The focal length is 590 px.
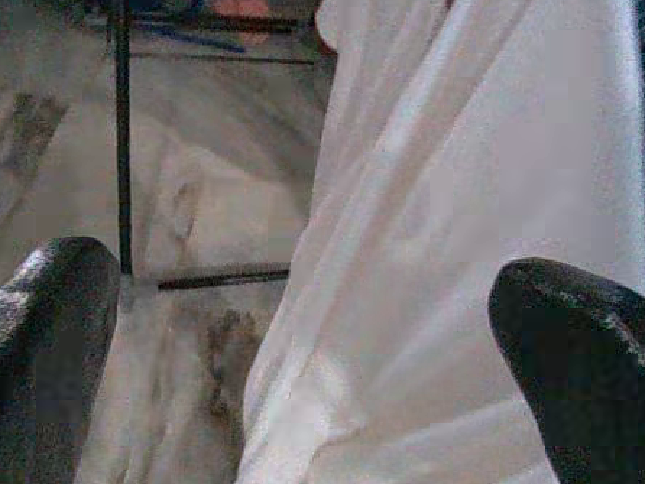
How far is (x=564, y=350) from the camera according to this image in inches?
3.30

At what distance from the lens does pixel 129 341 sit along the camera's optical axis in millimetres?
857

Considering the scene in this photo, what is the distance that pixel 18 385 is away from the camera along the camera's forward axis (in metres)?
0.061

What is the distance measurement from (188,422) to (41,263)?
78.4cm

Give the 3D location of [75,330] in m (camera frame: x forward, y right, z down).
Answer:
(0.076, -0.033, 0.012)

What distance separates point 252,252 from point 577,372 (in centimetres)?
97.2

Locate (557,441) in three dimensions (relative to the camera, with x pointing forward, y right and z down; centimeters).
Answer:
(8.7, 3.3, 2.8)

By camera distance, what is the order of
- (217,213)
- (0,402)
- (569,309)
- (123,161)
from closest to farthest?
(0,402) → (569,309) → (123,161) → (217,213)

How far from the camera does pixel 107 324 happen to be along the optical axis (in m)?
0.093

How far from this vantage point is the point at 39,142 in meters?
1.060

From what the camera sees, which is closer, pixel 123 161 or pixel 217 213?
pixel 123 161

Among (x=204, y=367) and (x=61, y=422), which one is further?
(x=204, y=367)

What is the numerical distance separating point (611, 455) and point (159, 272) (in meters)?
0.926

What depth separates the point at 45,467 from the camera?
0.069 meters

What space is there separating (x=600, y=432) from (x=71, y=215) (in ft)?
3.308

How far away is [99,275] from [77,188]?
1014 mm

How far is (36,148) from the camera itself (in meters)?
1.046

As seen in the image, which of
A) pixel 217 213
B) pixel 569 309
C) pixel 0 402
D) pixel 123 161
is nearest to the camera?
pixel 0 402

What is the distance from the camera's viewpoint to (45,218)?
95.1 cm

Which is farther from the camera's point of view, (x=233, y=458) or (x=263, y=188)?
(x=263, y=188)

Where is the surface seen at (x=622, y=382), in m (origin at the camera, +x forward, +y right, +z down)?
(0.073, 0.035, 0.017)

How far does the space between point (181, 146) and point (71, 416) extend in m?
1.139

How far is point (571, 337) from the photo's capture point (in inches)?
3.23
